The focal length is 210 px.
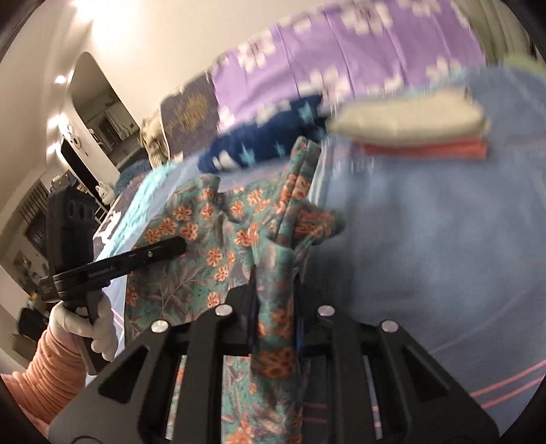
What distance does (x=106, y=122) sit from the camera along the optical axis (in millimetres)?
2765

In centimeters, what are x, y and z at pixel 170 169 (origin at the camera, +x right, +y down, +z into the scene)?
(-44.9, -20.4, 81.7)

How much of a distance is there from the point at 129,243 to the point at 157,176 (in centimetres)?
34.7

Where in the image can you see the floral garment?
(204, 246)

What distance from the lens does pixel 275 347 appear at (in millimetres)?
80

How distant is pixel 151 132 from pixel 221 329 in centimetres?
157.2

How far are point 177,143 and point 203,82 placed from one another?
0.43m

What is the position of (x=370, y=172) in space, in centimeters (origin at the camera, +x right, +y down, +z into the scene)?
(12.8, -5.8, 25.1)

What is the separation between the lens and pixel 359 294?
15.8 cm

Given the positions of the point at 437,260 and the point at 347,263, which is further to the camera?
the point at 347,263

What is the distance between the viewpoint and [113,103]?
258.9 centimetres

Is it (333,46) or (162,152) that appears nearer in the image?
(333,46)

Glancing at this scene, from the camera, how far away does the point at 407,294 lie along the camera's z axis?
0.13 meters

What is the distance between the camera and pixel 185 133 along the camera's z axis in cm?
116.7

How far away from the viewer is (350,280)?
0.17 metres

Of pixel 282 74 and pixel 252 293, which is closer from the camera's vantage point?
pixel 252 293

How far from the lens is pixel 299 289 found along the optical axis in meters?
0.10

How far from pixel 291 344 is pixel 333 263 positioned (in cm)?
12.2
